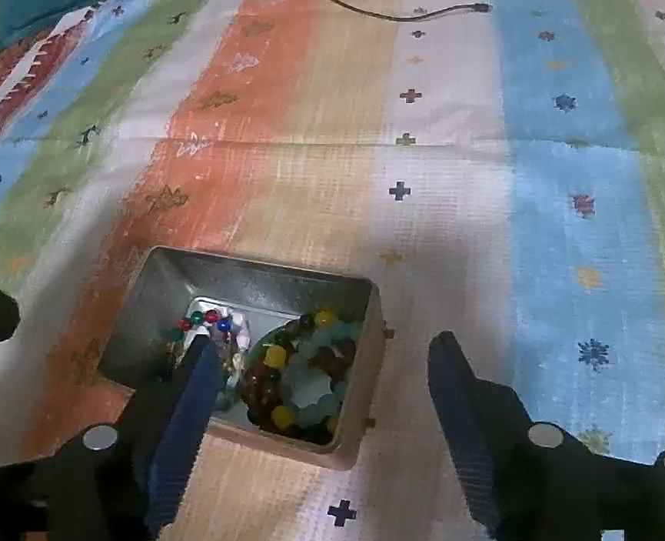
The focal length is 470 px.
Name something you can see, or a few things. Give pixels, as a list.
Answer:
- bracelets (302, 376)

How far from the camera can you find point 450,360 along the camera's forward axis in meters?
0.107

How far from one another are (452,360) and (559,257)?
0.753 feet

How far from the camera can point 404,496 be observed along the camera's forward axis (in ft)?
0.772

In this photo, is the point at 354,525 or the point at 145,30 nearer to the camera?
the point at 354,525

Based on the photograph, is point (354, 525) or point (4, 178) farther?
point (4, 178)

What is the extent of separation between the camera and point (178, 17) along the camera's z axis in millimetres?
559

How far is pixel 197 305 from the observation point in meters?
0.316

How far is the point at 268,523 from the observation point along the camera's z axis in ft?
0.775

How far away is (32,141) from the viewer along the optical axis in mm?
470

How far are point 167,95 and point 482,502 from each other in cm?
48.8

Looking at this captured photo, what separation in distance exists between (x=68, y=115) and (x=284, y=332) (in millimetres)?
408

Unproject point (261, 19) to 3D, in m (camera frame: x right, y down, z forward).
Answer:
(-0.087, -0.303, 0.512)

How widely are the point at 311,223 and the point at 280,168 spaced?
65 millimetres

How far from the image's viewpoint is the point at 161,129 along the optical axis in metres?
0.428

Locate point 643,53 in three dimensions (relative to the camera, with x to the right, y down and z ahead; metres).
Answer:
(0.343, -0.230, 0.396)

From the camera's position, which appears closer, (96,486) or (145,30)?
(96,486)

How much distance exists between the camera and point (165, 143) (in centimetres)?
41.5
